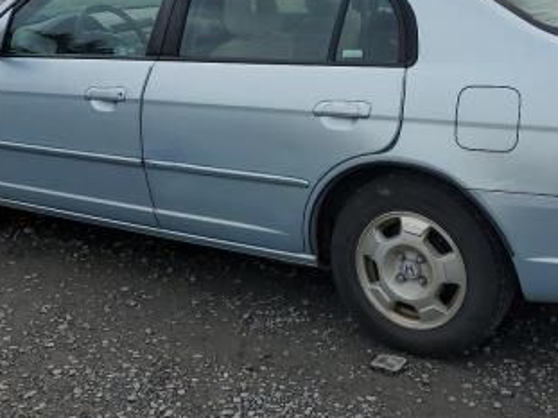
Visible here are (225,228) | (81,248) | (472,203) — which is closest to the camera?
(472,203)

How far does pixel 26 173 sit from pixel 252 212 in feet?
4.25

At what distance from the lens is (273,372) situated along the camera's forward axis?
3.43 m

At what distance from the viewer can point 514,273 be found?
3142 millimetres

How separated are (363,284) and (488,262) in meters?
0.51

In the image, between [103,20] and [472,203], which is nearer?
[472,203]

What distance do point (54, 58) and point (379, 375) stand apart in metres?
2.01

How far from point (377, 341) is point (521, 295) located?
1.85 feet

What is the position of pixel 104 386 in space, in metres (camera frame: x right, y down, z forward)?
(-0.62, 0.63, 3.40)

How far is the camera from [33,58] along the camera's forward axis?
421 centimetres

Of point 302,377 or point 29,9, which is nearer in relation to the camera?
point 302,377

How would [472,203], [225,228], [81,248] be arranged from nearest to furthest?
1. [472,203]
2. [225,228]
3. [81,248]

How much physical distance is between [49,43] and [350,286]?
1.83 metres

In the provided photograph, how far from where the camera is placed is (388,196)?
322 centimetres

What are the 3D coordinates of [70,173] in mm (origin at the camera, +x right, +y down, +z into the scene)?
(-911, -161, 4128)

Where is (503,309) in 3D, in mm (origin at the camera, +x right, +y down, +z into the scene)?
(775, 346, 3193)

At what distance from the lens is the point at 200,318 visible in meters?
3.87

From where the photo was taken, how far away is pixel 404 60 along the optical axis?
3.14 meters

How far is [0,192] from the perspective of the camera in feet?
14.8

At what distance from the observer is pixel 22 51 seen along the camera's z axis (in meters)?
4.27

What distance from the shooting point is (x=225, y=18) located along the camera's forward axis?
3.67 metres

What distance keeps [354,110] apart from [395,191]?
31 centimetres

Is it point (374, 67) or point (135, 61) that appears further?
point (135, 61)
